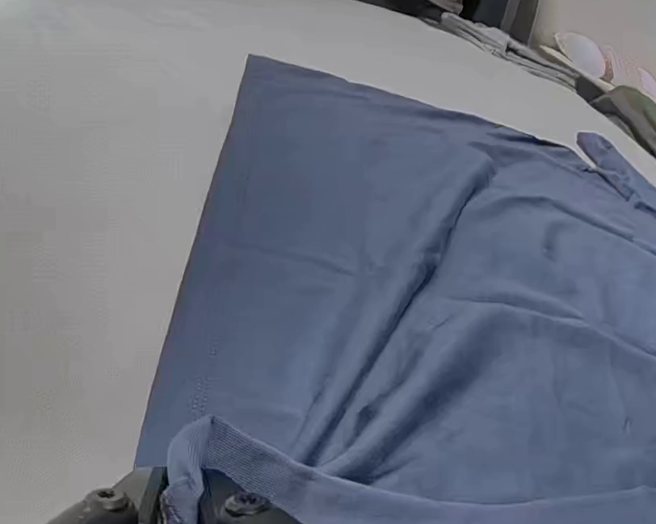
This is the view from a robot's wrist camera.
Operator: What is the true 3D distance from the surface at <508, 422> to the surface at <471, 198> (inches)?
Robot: 7.3 in
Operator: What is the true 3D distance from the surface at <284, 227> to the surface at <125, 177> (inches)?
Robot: 3.8 in
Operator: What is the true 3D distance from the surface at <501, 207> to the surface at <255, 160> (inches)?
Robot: 7.1 in
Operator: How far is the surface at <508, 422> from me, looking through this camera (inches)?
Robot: Its depth is about 7.5 in.
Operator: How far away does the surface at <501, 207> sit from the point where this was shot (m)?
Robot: Depth: 0.328 m.
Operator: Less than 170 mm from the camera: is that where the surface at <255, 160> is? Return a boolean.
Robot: False
